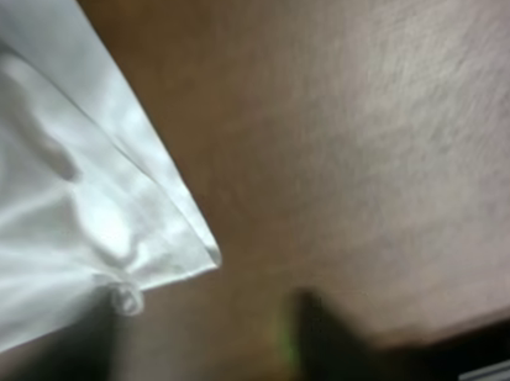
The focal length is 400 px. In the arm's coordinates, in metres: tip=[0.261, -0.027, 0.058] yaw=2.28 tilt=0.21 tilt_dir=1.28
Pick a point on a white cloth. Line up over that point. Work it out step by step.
White cloth: at (3, 196)
Going straight down, the gripper lands at: (187, 149)
Error right in the picture ~ -0.072 m
Error up in the picture ~ -0.018 m
Picture right, in the arm's axes = (cos(yaw), sin(yaw)) = (cos(2.28), sin(2.28)) = (-0.651, 0.759)
Picture up, in the arm's axes = (-sin(yaw), cos(yaw)) = (-0.759, -0.651)
Move = error right * picture right + error up * picture up = -0.072 * (-0.651, 0.759) + (-0.018) * (-0.759, -0.651) = (0.061, -0.043) m
Goal = tip + move = (0.261, -0.027) + (0.061, -0.043) = (0.322, -0.070) m
Distance to move = sqrt(0.061**2 + (-0.043)**2) = 0.075 m
Lined up before moving (within 0.02 m)? 0.075 >= 0.02, so no
